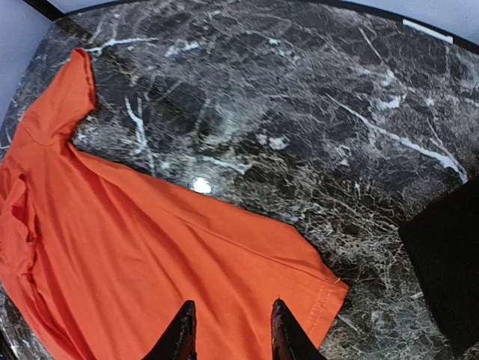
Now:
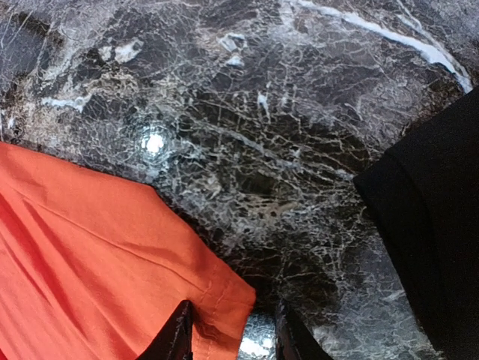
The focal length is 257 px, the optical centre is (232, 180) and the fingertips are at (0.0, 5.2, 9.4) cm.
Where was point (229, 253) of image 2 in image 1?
[332, 265]
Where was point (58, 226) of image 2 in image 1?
[217, 245]
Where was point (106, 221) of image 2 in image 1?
[263, 243]
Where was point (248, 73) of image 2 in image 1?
[351, 170]
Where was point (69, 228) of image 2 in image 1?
[229, 247]
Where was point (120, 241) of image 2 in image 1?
[271, 255]
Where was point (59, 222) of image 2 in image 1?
[219, 242]
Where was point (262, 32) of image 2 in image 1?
[359, 147]
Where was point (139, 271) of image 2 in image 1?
[283, 273]
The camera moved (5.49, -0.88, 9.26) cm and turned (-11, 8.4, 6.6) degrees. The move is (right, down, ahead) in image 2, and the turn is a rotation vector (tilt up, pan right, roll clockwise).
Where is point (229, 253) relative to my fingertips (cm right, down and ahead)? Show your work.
Same point in image 1: (332, 265)
Lens distortion: too large to triangulate
Depth by eye ≈ 10.3 cm
Right of the camera = (x - centre x) * depth / focal length = (229 - 232) * 10.3 / 257 = -0.1 cm
Down from the camera = (y - centre y) * depth / focal length = (253 - 180) * 10.3 / 257 = 2.9 cm
Offset = (right, down, depth) - fingertips = (-0.1, 2.9, 10.3) - (0.0, 5.2, 9.4) = (-0.1, -2.3, 0.9) cm
Between the fingers? no
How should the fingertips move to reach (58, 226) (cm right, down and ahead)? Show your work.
Same point in image 1: (217, 245)
Lens distortion: too large to triangulate
Depth by eye ≈ 11.4 cm
Right of the camera ≈ -9.3 cm
Down from the camera ≈ 2.4 cm
Offset = (right, down, depth) - fingertips = (-9.3, 2.4, 11.4) - (0.0, 5.2, 9.4) = (-9.3, -2.8, 2.0) cm
Between the fingers? no
